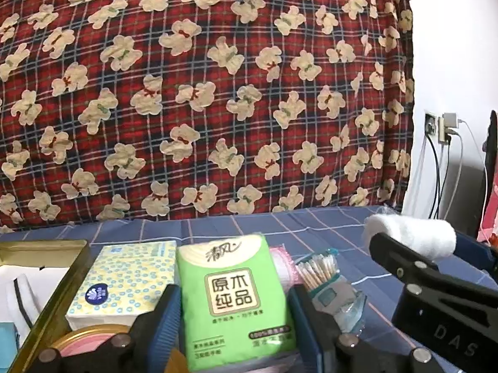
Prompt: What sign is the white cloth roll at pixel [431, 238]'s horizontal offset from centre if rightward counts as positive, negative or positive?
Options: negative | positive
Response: positive

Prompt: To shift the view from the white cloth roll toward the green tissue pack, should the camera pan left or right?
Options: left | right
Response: left

